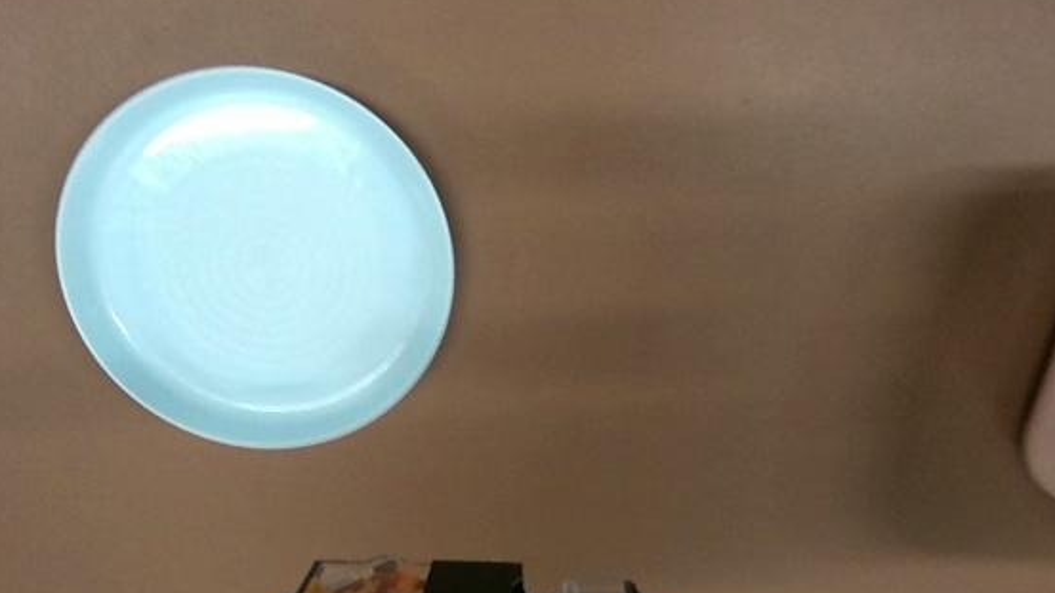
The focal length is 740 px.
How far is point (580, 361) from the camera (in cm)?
41.6
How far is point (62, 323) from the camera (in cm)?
37.1
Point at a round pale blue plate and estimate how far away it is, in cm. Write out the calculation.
Location: (256, 256)
Opposite edges: (58, 257), (451, 257)
Span in the image = 451 - 58 = 393 px
Physical span ~ 18.4 cm
Distance = focal length * physical span / span in the image = 740 * 18.4 / 393 = 34.6 cm
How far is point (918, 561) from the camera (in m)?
0.498
